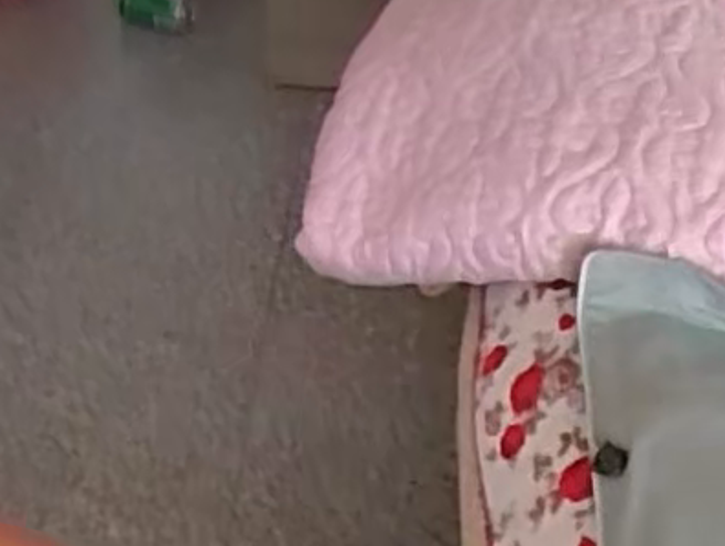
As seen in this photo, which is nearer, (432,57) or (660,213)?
(660,213)

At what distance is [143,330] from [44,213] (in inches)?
8.97

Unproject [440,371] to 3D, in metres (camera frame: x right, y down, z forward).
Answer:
(0.077, 0.098, 1.177)

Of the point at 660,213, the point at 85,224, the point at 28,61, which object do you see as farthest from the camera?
the point at 28,61

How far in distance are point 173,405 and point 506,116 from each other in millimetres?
628

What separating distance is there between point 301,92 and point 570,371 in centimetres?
99.4

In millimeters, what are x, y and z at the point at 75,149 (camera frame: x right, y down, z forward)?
(-355, -153, 1427)

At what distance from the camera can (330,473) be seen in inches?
43.88

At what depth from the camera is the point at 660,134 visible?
59.6cm

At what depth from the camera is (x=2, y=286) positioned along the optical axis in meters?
1.262

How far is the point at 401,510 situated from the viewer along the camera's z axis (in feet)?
3.547

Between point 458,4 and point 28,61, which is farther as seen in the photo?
point 28,61

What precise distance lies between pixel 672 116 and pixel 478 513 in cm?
22.1

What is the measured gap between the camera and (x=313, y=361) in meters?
1.202

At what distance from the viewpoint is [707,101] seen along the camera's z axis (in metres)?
0.596

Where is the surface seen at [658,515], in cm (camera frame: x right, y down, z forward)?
(12.0, 9.9, 48.5)

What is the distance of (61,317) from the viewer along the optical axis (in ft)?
3.979

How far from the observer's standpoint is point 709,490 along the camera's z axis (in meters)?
0.490

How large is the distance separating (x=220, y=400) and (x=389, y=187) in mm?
545

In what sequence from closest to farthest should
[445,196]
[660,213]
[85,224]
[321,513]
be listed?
[660,213] → [445,196] → [321,513] → [85,224]

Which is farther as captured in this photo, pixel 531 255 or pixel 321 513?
pixel 321 513

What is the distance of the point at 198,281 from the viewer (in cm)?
126.2

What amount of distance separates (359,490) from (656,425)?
607 mm
